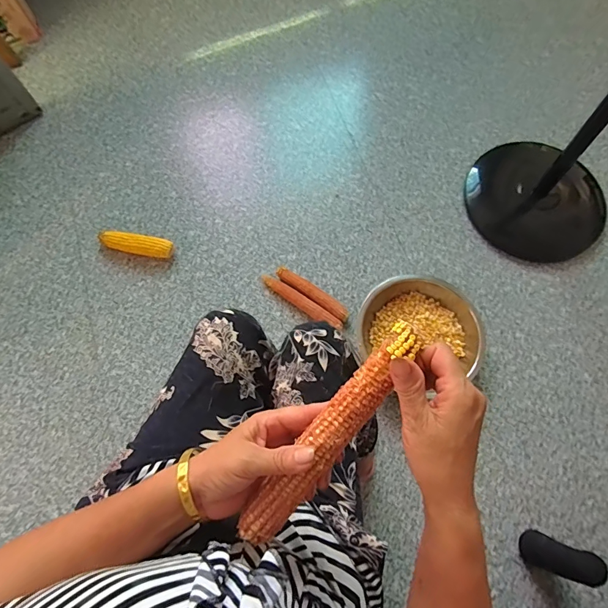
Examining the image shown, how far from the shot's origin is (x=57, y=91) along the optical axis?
47.59 inches

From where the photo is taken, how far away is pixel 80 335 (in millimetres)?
939

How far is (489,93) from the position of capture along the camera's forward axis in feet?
4.042

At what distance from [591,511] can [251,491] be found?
0.874 metres

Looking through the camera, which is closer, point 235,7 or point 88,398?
point 88,398

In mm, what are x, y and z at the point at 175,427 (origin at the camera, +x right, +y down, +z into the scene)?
(-161, 155, 493)

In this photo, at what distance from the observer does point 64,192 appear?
1.076 m

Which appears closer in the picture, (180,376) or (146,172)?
(180,376)

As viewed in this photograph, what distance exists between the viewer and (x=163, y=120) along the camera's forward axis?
1175mm

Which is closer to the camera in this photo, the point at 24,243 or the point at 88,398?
the point at 88,398

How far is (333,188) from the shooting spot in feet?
3.593

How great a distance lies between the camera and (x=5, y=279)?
981 millimetres

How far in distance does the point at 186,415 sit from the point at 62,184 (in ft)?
2.999

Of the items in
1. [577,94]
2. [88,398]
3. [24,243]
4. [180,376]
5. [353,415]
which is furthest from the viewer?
[577,94]

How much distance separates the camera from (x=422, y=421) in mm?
281

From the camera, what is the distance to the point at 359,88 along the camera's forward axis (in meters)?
1.237

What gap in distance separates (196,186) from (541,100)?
1.098 meters

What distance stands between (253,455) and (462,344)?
0.741 metres

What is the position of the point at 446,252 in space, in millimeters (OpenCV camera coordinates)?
(374, -134, 1031)

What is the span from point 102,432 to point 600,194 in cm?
146.4

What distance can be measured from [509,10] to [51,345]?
1775 millimetres

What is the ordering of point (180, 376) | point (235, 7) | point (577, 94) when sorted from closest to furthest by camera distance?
point (180, 376), point (577, 94), point (235, 7)

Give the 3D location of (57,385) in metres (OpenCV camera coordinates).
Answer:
(-0.565, 0.187, 0.899)
